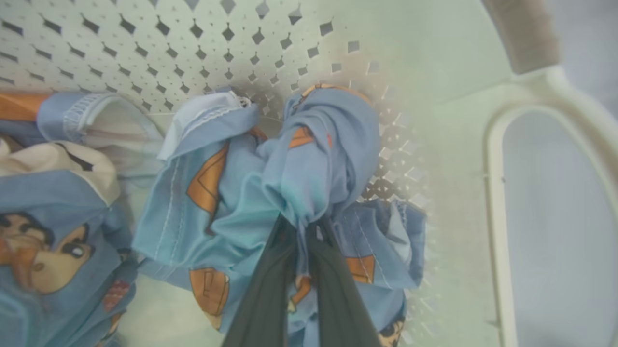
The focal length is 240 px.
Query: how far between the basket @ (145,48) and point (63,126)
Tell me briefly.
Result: Somewhere around 6.8cm.
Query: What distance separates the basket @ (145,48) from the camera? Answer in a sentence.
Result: The camera is 9.8cm from the basket @ (145,48).
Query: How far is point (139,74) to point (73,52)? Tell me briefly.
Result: Straight line: 2.5cm.
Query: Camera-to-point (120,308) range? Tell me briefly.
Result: About 13.0cm.
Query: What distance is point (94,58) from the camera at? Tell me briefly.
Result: 9.7cm.
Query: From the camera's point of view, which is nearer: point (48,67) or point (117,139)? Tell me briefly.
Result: Point (48,67), it seems.
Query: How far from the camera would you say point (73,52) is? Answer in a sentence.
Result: Point (73,52) sits about 9.2cm away.
